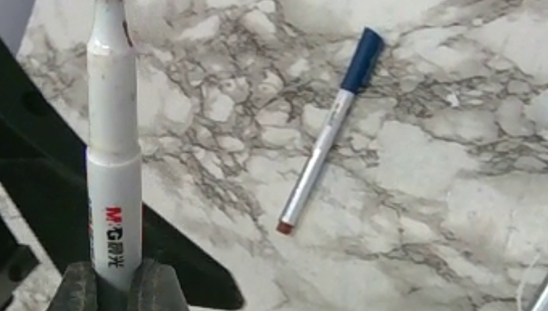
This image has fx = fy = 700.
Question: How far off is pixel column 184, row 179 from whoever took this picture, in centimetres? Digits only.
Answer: 52.9

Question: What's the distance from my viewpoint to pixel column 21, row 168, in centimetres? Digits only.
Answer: 19.2

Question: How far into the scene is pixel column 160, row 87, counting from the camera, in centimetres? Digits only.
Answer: 56.7

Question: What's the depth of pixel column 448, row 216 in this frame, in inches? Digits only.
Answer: 16.3

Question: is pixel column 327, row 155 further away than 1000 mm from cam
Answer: no

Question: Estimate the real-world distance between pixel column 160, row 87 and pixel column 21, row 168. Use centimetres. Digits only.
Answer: 38.0

